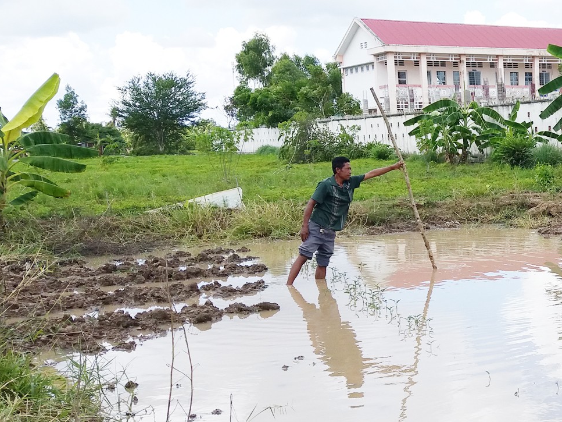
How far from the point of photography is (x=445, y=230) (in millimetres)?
11391

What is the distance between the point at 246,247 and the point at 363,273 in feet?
9.46

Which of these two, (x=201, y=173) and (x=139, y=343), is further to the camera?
(x=201, y=173)

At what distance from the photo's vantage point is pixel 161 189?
15.2 metres

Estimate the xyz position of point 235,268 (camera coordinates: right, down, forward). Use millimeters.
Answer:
(-609, 763, 8941)

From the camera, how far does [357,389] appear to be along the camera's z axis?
183 inches

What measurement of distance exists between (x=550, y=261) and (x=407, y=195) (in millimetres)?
4770

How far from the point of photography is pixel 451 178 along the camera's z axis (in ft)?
49.9

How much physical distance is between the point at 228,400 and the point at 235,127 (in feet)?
61.1

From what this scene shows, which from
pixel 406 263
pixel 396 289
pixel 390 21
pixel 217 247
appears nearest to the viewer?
pixel 396 289

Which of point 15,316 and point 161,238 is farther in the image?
point 161,238

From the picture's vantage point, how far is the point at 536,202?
1175cm

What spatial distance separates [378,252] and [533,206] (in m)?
3.61

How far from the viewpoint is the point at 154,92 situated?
39480mm

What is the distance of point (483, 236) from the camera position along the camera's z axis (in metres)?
10.6

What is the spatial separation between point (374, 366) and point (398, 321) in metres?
1.23

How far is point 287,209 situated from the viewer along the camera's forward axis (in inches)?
461

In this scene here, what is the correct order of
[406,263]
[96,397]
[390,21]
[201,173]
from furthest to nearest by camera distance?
[390,21] > [201,173] > [406,263] > [96,397]

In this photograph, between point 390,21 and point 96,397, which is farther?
point 390,21

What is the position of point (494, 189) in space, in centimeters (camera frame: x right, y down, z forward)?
(415, -42, 1308)

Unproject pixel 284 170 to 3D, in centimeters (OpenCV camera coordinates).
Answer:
(10, -114, 1911)

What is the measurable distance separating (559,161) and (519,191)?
379cm

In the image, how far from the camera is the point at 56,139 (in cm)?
1143
